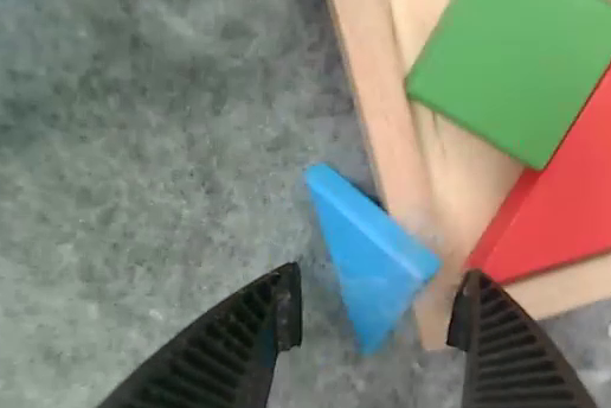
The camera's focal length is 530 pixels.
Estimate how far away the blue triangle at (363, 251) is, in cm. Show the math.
Actual span ≈ 2.0 cm
Edge pixels: (331, 262), (411, 235)
Span in the image = √((411 − 331)² + (262 − 235)²) = 84 px
Distance = focal length × actual span ÷ span in the image = 530 × 2.0 ÷ 84 = 12.6 cm
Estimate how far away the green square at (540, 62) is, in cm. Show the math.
Actual span ≈ 3.8 cm
Edge pixels: (448, 5), (590, 94)
Span in the image = √((590 − 448)² + (94 − 5)²) = 168 px
Distance = focal length × actual span ÷ span in the image = 530 × 3.8 ÷ 168 = 12.0 cm
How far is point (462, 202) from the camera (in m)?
0.134
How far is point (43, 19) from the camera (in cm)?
11.3
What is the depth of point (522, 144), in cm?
12.1
